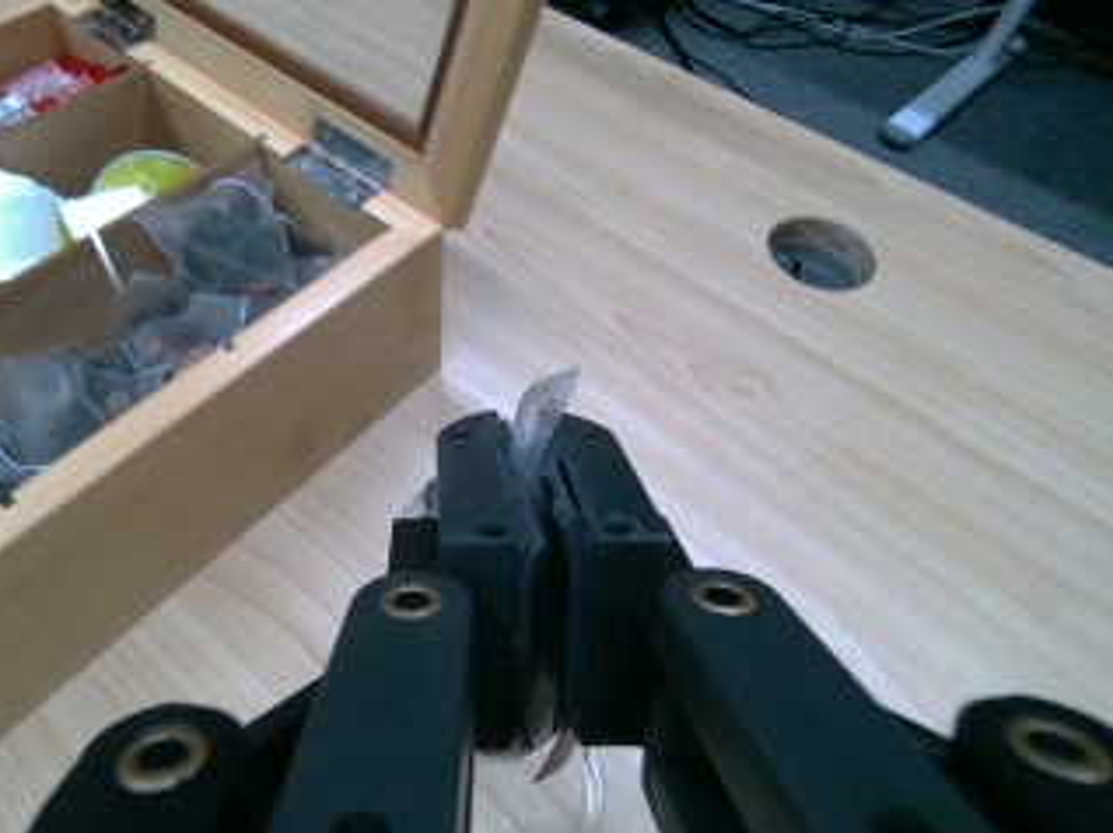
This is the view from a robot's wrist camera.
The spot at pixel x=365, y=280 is 7 centimeters above the table.
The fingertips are 15 centimeters off the table.
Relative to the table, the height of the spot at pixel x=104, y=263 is 6 centimeters.
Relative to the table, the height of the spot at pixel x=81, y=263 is 7 centimeters.
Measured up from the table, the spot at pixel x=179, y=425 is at 7 centimeters.
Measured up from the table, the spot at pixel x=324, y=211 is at 6 centimeters.
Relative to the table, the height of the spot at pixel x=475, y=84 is 11 centimeters.
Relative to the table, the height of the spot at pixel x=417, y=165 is 9 centimeters.
